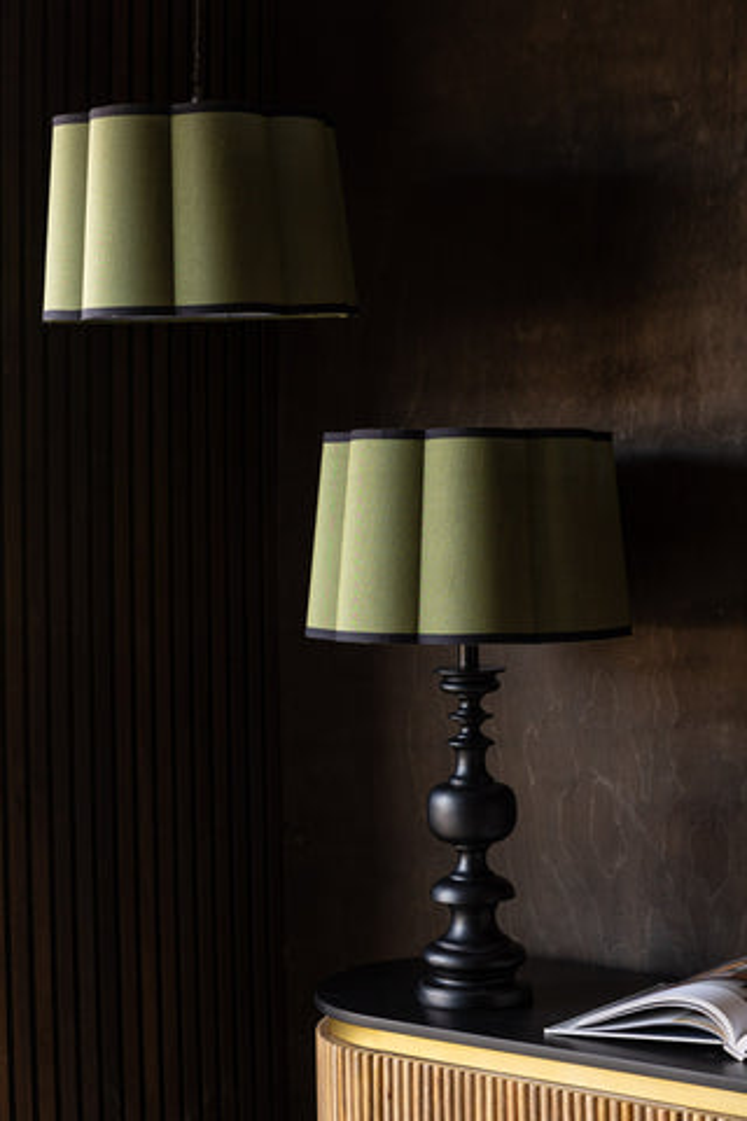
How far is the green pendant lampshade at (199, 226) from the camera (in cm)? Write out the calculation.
Edges: (47, 212), (346, 214)
True size ≈ 35.5 cm
Size in the image = √((346 - 47)² + (214 - 212)²) = 299 px
Focal length ≈ 2750 px
Depth = focal length × true size / size in the image = 2750 × 35.5 / 299 = 326.5 cm
